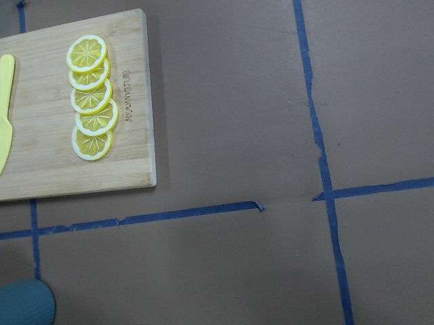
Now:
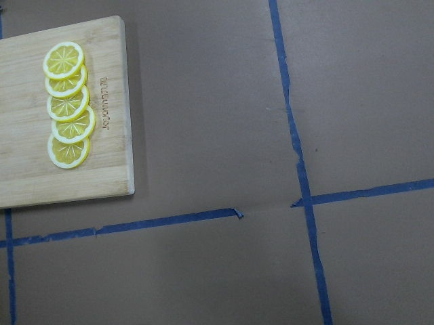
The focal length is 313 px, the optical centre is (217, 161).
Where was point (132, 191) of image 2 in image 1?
[154, 183]
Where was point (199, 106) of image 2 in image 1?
[220, 99]
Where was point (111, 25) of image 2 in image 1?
[133, 18]
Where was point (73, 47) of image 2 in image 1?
[96, 41]
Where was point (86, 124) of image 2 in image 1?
[109, 117]
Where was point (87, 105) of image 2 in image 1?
[110, 98]
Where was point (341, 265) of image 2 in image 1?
[362, 259]
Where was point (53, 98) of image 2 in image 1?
[76, 91]
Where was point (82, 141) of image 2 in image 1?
[105, 134]
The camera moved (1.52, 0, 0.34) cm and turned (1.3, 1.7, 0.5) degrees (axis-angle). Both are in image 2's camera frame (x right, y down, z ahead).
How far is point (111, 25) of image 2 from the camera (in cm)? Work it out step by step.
Match in image 1: (133, 18)
Lens distortion: small
Corrected for the turn = (133, 18) rotated by (-1.3, -1.7, -0.5) degrees = (123, 26)
Parallax in x = 123 - 111 = 12 px
Pixels from centre = 123 - 217 = -94 px
Depth = (focal length * move right - pixels from centre * move ahead) / parallax = (313 * 1.52 - (-94) * 0.34) / 12 = (475.76 - (-31.96)) / 12 = 507.72 / 12 = 42.3 cm
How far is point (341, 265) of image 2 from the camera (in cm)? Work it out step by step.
Match in image 1: (362, 259)
Lens distortion: small
Corrected for the turn = (362, 259) rotated by (-1.3, -1.7, -0.5) degrees = (353, 264)
Parallax in x = 353 - 341 = 12 px
Pixels from centre = 353 - 217 = 136 px
Depth = (focal length * move right - pixels from centre * move ahead) / parallax = (313 * 1.52 - 136 * 0.34) / 12 = (475.76 - 46.24) / 12 = 429.52 / 12 = 35.8 cm
